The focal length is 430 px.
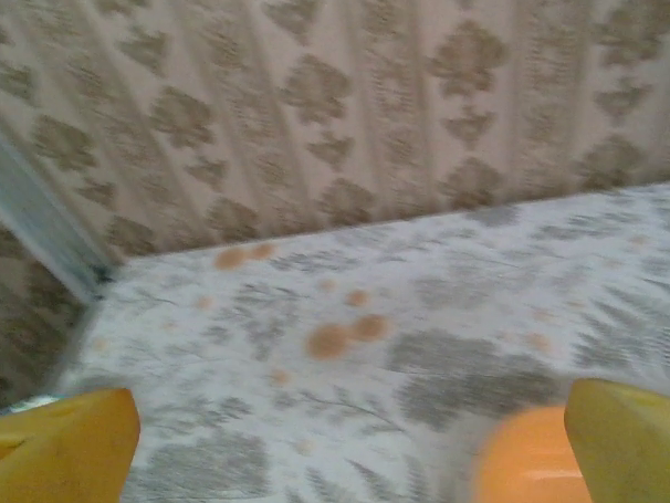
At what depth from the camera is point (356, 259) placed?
18.14 inches

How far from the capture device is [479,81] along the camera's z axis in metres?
0.39

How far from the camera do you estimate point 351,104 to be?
1.366 feet

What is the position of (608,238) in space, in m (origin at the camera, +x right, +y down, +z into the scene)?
(0.260, -0.013, 0.402)

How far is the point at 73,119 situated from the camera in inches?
17.39

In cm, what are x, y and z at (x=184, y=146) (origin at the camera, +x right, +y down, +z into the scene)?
(-16.0, -11.2, 45.8)

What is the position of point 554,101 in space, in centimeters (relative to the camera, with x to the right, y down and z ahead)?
(20.9, -14.3, 40.1)

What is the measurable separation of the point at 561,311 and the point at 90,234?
1.791 feet

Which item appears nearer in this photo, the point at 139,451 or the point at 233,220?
the point at 139,451

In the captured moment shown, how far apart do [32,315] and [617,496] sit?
1.934 feet

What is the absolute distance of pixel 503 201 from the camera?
0.48m

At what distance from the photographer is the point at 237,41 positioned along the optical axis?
381 millimetres

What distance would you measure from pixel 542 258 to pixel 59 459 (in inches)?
16.25

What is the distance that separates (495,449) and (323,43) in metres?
0.34

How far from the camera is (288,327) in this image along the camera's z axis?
1.366 ft

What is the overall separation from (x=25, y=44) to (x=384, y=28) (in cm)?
32.4

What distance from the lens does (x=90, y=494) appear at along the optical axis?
0.08 meters

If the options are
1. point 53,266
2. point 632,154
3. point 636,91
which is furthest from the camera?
point 53,266

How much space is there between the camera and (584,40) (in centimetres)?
36.3

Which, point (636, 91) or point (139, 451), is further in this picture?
point (636, 91)

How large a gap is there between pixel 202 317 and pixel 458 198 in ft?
1.01

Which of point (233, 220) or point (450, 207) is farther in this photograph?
point (233, 220)

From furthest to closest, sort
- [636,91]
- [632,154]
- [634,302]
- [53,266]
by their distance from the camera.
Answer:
[53,266]
[632,154]
[636,91]
[634,302]
